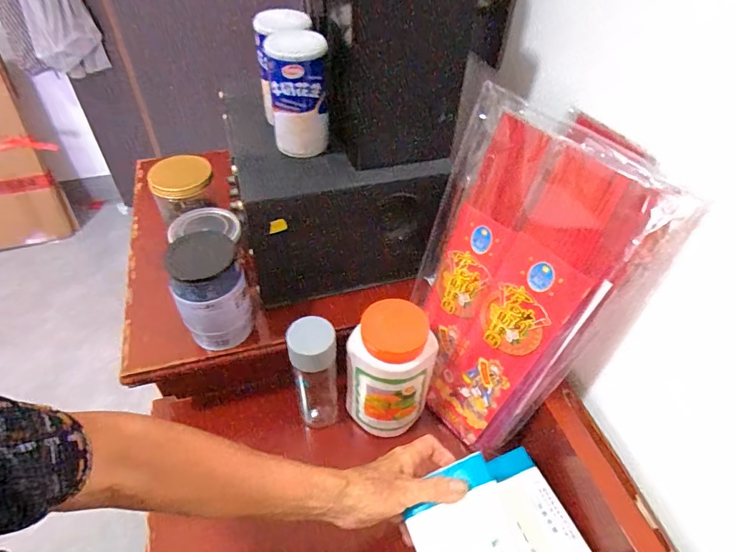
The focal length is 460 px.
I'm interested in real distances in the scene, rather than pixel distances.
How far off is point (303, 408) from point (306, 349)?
17.6 centimetres

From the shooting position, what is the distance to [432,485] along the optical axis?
1.355 ft

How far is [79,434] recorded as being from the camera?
1.000ft

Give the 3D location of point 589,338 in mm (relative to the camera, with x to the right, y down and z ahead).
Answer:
(220, 62, 453)

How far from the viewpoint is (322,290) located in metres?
0.625

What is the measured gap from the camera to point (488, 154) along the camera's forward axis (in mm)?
477

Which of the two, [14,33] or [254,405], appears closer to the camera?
[254,405]

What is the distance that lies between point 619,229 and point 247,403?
1.674ft

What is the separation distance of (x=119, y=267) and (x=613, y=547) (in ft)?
6.473

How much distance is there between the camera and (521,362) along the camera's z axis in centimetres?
50.4

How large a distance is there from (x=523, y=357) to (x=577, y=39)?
1.420 feet

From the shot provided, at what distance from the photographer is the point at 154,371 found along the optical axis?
54.3 centimetres

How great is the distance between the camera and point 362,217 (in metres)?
0.563

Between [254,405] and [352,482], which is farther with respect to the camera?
[254,405]

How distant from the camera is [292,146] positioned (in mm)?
545

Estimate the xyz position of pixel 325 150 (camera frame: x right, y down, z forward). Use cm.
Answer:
(-5.2, -15.2, 55.2)

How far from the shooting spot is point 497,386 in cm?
53.7

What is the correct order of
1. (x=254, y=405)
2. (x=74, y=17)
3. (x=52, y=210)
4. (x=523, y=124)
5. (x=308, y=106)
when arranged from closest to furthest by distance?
(x=523, y=124) < (x=308, y=106) < (x=254, y=405) < (x=74, y=17) < (x=52, y=210)

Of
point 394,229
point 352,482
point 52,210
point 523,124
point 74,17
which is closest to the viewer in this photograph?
point 352,482

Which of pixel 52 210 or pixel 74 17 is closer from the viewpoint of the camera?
pixel 74 17

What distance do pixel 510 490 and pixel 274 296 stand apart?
14.54 inches

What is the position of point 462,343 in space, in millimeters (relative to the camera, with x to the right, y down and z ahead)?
(117, 83, 564)

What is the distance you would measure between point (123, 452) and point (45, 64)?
1656mm
